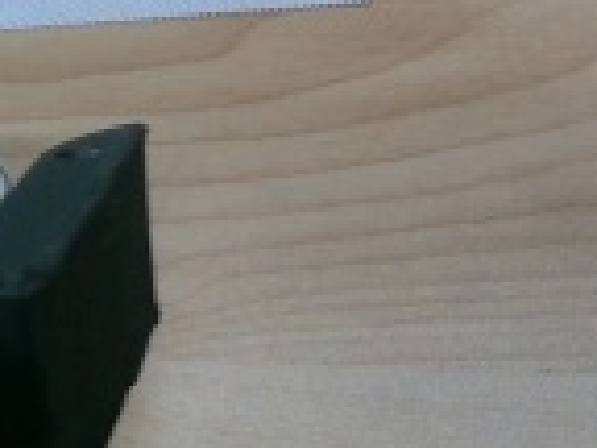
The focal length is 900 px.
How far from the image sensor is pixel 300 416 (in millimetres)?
161

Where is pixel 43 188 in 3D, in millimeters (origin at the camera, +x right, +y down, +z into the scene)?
(-23, -3, 82)

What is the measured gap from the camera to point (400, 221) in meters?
0.175

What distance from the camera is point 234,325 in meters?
0.173

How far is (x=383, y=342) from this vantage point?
0.538 ft

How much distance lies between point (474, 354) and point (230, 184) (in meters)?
0.063

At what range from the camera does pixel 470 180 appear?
6.91 inches

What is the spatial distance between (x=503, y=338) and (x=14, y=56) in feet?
0.460

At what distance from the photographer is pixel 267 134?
194 mm

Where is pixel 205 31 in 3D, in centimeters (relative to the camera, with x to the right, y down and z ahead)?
(-2.2, -4.6, 21.3)

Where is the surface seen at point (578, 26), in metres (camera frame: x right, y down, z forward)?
(0.060, -0.042, 0.188)

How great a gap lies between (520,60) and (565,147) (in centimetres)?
2.4

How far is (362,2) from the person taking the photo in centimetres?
20.5

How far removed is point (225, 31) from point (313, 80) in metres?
0.028

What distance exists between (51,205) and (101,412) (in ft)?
0.060

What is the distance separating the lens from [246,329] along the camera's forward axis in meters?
0.172

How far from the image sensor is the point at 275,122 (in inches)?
7.65
